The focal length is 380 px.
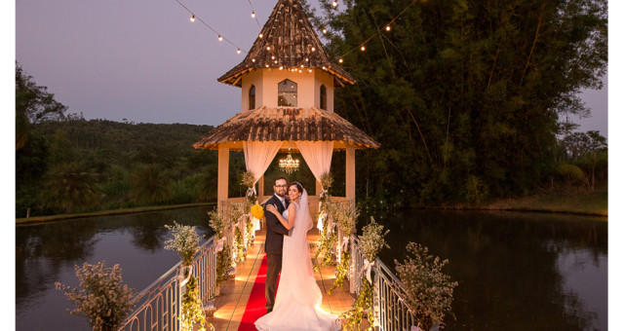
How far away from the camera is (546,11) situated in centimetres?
1770

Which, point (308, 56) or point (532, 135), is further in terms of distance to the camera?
point (532, 135)

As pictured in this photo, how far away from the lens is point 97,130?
37.7m

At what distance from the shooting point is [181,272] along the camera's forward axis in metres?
4.25

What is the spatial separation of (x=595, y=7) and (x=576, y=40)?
1587 millimetres

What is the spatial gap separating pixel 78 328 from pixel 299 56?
8.36m

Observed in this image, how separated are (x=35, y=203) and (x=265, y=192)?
13.6 m

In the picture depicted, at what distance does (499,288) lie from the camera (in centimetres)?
875

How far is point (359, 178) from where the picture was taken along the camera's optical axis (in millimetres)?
22281

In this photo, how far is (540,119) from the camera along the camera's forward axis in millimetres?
18812

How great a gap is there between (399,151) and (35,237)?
16393 millimetres

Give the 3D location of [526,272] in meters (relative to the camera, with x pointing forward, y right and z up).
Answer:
(9.90, 5.65, -2.81)

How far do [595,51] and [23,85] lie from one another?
33349 mm

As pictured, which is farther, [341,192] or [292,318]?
[341,192]

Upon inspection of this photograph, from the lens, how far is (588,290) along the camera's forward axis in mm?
8617

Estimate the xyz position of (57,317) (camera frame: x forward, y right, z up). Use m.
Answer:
(7.36, -4.99, -2.98)

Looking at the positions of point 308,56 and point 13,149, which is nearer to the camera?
point 13,149

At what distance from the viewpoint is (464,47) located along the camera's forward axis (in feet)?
59.0

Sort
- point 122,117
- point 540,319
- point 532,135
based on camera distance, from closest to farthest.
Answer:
point 540,319
point 532,135
point 122,117

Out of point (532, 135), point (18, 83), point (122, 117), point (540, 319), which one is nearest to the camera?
point (540, 319)

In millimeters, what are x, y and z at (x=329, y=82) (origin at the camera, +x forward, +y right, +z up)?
(12094, 548, 2679)

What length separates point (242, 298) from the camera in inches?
229

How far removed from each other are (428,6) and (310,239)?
621 inches
